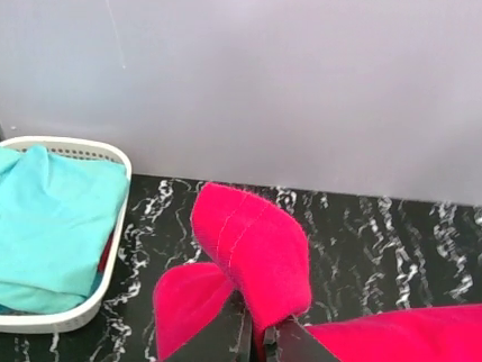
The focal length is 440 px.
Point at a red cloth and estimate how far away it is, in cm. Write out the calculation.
Position in the image: (257, 244)
Edge pixels: (221, 269), (296, 223)
Size in pixels = sqrt((296 - 221)**2 + (269 - 223)**2) = 88 px
True size ~ 2.8 cm
Depth = focal length * true size / size in pixels = 440 * 2.8 / 88 = 14.0 cm
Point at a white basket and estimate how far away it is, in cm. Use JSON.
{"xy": [78, 148], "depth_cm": 75.5}
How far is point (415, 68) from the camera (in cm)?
69.6
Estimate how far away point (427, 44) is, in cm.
66.4
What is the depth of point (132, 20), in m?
0.618
